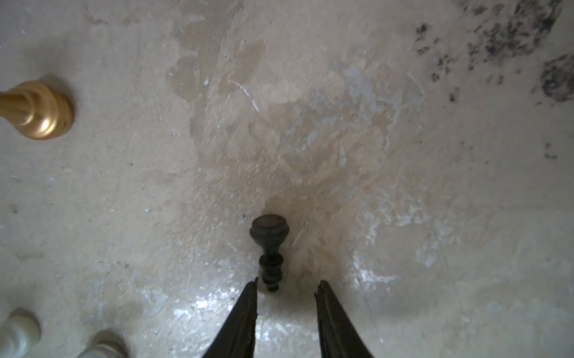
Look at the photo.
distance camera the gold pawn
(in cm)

Approx. 9.3 centimetres.

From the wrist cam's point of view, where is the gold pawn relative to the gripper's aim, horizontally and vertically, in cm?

Left: 11.0 centimetres, then up: 6.8 centimetres.

